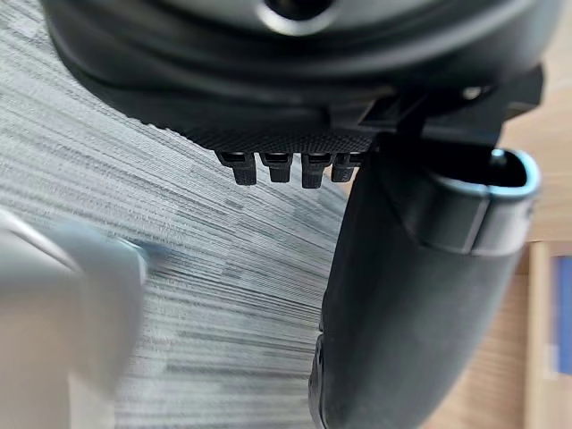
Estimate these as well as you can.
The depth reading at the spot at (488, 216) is 4.1cm.
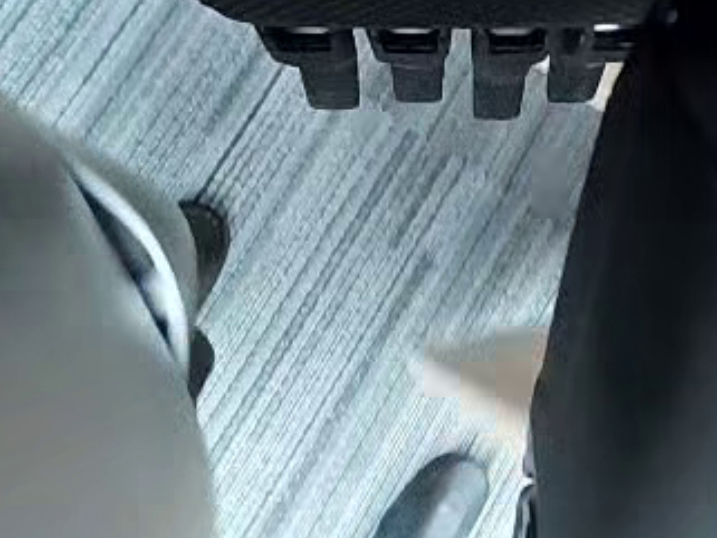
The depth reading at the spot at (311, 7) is 8.2cm.
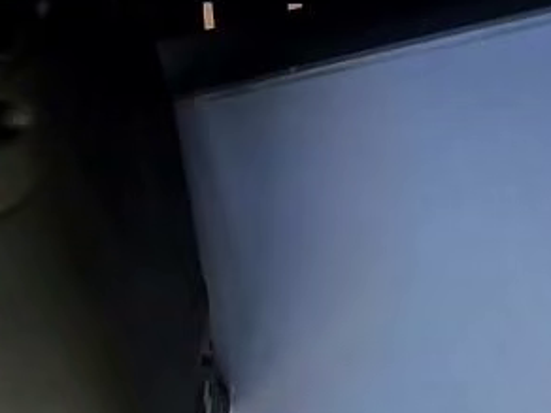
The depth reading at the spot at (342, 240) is 7.6cm.
